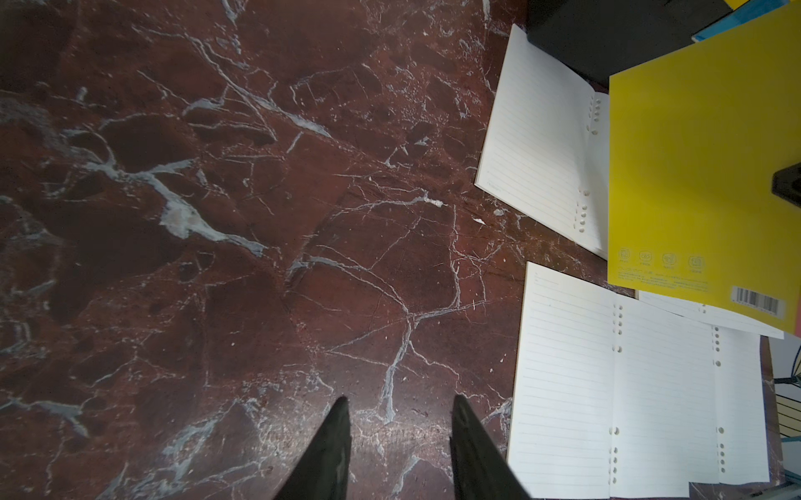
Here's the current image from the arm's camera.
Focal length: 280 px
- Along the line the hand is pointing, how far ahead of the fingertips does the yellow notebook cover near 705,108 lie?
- Roughly 8.3 inches
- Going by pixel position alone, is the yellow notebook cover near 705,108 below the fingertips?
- No
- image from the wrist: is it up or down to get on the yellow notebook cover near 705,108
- Up
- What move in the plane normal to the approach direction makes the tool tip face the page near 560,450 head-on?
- Right: 6.5 inches, down: 8.5 inches
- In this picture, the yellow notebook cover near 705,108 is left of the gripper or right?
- Right
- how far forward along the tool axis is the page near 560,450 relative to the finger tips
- Roughly 4.2 inches
